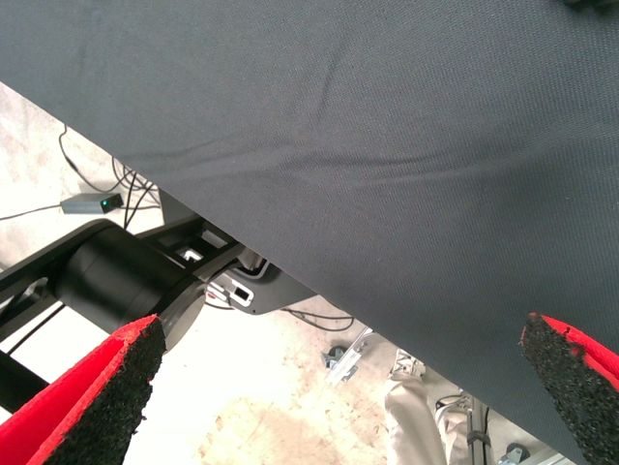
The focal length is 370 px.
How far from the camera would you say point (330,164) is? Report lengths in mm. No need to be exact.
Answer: ~166mm
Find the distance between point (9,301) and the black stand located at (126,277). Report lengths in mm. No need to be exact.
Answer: ~128mm
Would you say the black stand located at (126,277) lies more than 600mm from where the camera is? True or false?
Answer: false
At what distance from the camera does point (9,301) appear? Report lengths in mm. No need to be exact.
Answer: ~431mm
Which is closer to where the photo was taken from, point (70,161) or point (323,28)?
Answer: point (323,28)
